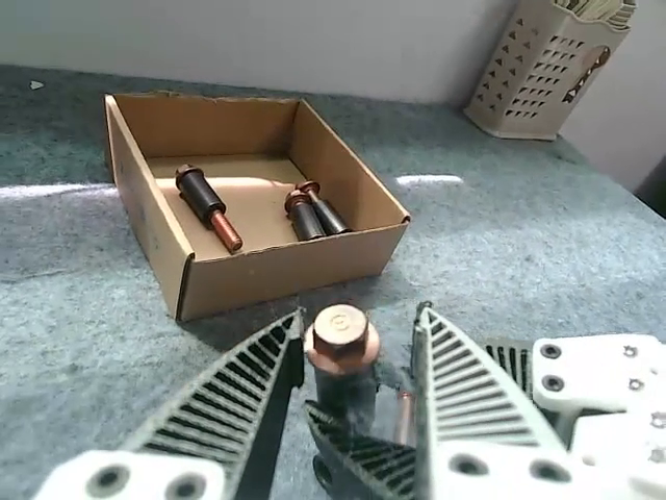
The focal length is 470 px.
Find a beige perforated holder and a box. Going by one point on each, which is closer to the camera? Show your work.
Beige perforated holder: at (546, 64), depth ~ 56.5 cm
Box: at (281, 276), depth ~ 27.1 cm
Comparison: 27.1 < 56.5
Closer to the camera: box
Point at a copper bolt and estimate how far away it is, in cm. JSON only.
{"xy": [341, 339], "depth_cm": 12.0}
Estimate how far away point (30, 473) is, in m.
0.182
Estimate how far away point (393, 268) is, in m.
0.346
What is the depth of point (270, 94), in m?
0.491
